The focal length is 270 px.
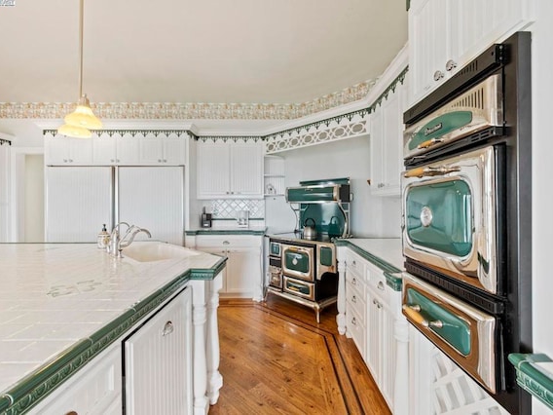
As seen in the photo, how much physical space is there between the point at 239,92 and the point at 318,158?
1.30 meters

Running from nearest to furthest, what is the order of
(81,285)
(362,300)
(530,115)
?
(530,115) < (81,285) < (362,300)

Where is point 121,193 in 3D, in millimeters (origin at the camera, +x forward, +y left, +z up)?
(3619, 2021, 184)

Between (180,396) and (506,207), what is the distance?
1511mm

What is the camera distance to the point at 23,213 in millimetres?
4104

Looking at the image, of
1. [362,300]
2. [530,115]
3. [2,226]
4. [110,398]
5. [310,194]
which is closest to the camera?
[530,115]

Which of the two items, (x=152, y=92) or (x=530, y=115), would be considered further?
(x=152, y=92)

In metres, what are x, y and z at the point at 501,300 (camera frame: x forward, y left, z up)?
(0.66, -0.58, -0.24)

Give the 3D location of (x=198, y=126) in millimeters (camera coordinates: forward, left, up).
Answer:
(3755, 1069, 1119)

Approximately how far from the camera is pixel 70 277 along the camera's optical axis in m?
1.32

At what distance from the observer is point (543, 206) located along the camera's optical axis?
58 cm

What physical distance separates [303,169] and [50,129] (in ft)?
11.0

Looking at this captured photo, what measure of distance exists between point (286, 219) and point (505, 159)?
3.37 m

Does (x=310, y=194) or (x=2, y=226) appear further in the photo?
(x=2, y=226)

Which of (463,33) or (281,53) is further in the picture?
(281,53)

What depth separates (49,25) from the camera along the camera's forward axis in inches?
84.2

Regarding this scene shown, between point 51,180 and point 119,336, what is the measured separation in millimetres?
3788

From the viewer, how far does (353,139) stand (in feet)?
9.62

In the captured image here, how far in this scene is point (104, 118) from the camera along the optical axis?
368 cm

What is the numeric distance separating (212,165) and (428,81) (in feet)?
10.4

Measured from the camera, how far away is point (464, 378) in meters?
0.93

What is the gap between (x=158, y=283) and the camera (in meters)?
1.15

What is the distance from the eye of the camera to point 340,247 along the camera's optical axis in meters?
2.50
